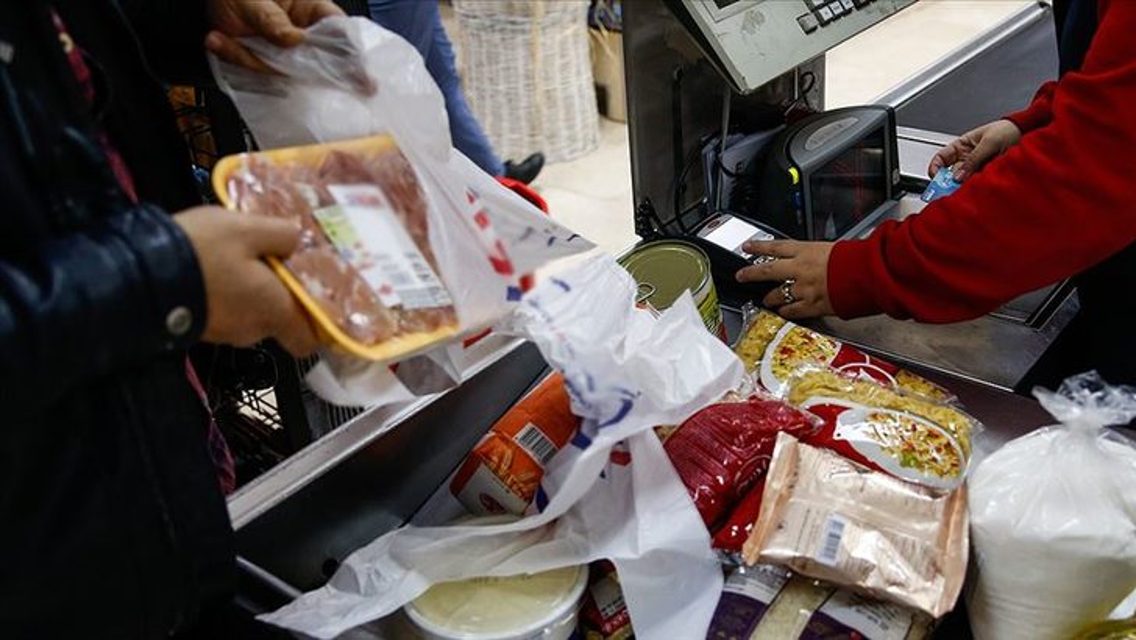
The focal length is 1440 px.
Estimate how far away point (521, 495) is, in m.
1.18
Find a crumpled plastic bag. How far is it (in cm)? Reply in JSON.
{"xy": [451, 183], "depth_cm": 112.3}
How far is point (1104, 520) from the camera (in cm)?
106.8
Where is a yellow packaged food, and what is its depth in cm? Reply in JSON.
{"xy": [813, 347], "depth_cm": 136.0}
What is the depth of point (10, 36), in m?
0.97
